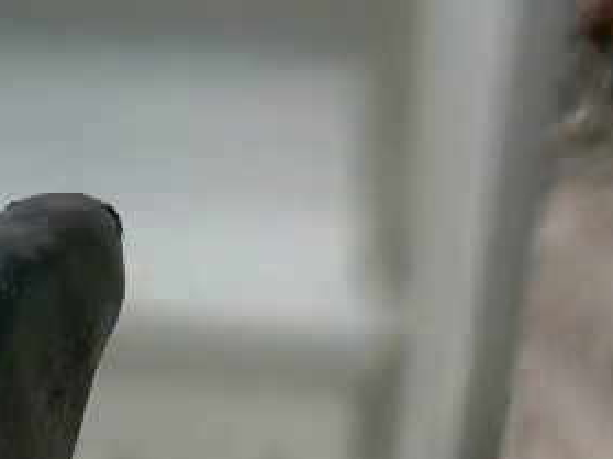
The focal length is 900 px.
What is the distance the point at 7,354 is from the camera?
0.071 m

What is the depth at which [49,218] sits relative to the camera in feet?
0.286

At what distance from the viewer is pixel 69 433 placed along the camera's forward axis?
8.6cm

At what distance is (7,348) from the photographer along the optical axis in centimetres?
7.1
